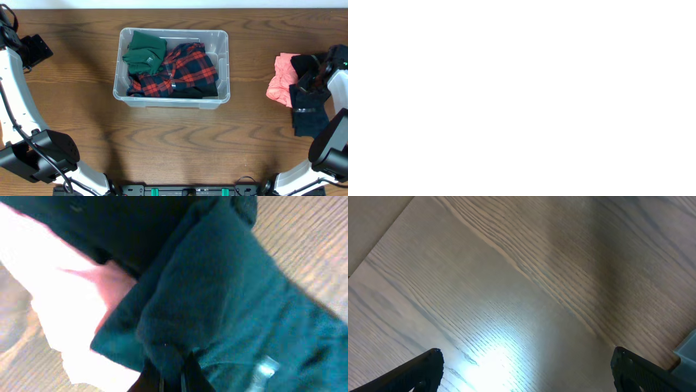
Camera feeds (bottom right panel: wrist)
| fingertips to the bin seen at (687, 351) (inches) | 14.9 |
